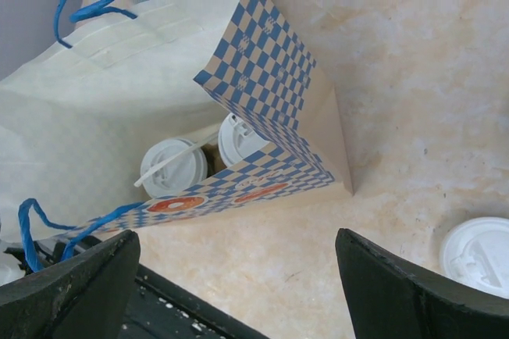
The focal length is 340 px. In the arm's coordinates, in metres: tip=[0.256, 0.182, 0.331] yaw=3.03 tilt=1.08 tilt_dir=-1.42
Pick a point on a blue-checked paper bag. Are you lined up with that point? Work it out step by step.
Blue-checked paper bag: at (263, 77)
Going straight down, the gripper lands at: (350, 240)
Error right in the picture ≈ -0.033 m
Error up in the picture ≈ 0.134 m
Picture right, in the arm's axes = (cos(yaw), sin(yaw)) = (cos(3.03), sin(3.03)) = (-0.994, 0.111)
Picture up, in the arm's axes = (-sin(yaw), cos(yaw)) = (-0.111, -0.994)
Move = error right × picture right + error up × picture up = -0.033 × (-0.994, 0.111) + 0.134 × (-0.111, -0.994) = (0.018, -0.137) m
Goal = tip + move = (0.256, 0.182) + (0.018, -0.137) = (0.274, 0.045) m
Distance to move = √(0.018² + (-0.137)²) = 0.138 m
Lined up (within 0.02 m)? 0.138 ≥ 0.02, so no
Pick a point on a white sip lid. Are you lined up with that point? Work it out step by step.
White sip lid: at (495, 257)
Going straight down, the gripper lands at: (350, 240)
Error right in the picture ≈ 0.148 m
Error up in the picture ≈ -0.019 m
Picture right, in the arm's axes = (cos(yaw), sin(yaw)) = (cos(3.03), sin(3.03)) = (-0.994, 0.111)
Picture up, in the arm's axes = (-sin(yaw), cos(yaw)) = (-0.111, -0.994)
Move = error right × picture right + error up × picture up = 0.148 × (-0.994, 0.111) + (-0.019) × (-0.111, -0.994) = (-0.145, 0.035) m
Goal = tip + move = (0.256, 0.182) + (-0.145, 0.035) = (0.111, 0.217) m
Distance to move = √((-0.145)² + 0.035²) = 0.149 m
Lined up (within 0.02 m)? 0.149 ≥ 0.02, so no
